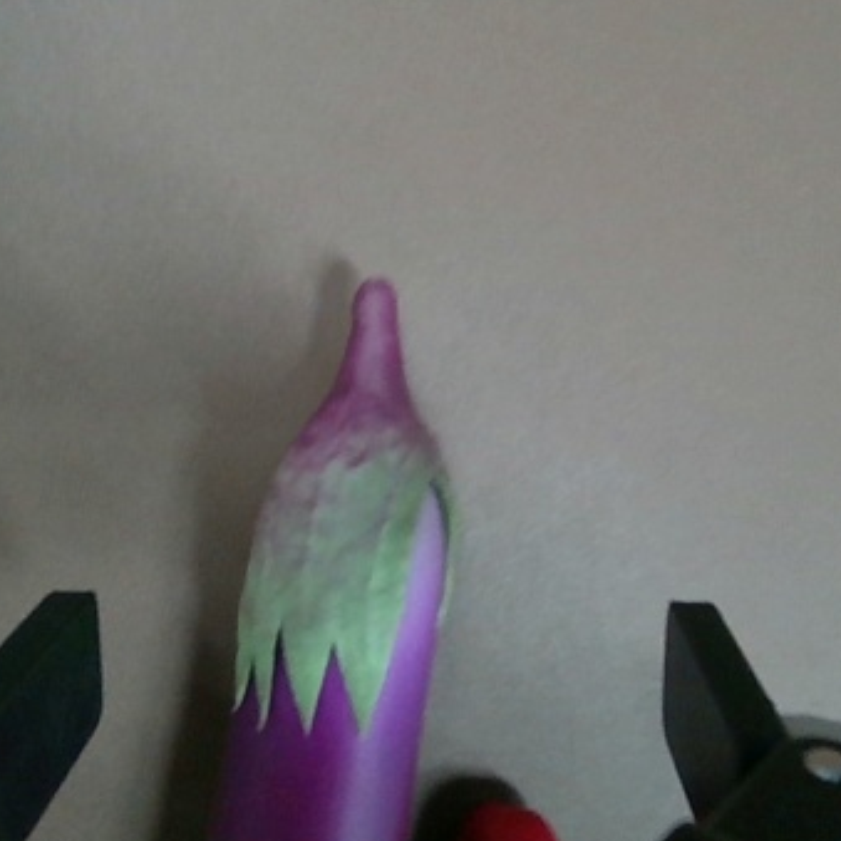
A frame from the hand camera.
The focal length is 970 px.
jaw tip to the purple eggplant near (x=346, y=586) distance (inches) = 0.6
